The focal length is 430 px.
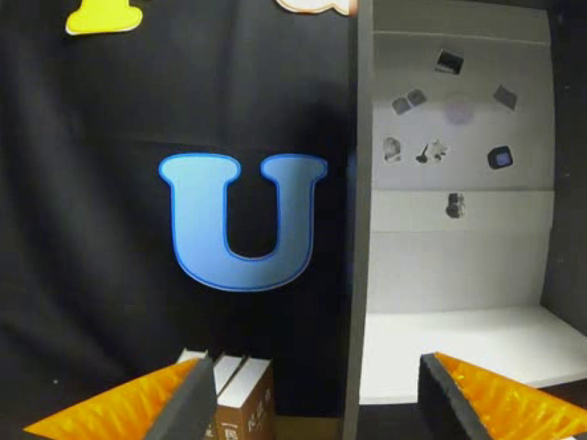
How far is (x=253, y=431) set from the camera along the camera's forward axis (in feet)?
1.89

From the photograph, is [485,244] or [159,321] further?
[159,321]

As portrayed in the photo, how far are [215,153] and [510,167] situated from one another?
1.815 feet

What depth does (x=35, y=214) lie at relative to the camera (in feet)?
2.52

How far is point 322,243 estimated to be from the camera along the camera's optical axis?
0.85 meters

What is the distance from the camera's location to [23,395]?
0.79m

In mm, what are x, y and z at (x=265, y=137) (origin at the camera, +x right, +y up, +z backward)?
(-55, 182, -809)

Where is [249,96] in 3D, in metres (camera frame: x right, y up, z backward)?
(-0.087, 0.272, -0.790)

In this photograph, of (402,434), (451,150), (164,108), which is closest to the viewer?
(402,434)

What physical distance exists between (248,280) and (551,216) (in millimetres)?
600

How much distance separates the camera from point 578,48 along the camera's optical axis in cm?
53.2

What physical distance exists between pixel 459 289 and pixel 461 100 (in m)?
0.38

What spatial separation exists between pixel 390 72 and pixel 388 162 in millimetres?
180

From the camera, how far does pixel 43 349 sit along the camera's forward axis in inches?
31.51

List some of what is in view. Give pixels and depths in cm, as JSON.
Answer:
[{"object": "dark grey cabinet", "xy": [488, 210], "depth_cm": 68.6}]

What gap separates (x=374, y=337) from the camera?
2.031ft

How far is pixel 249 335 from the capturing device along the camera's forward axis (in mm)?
863

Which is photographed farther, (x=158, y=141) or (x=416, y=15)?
(x=158, y=141)
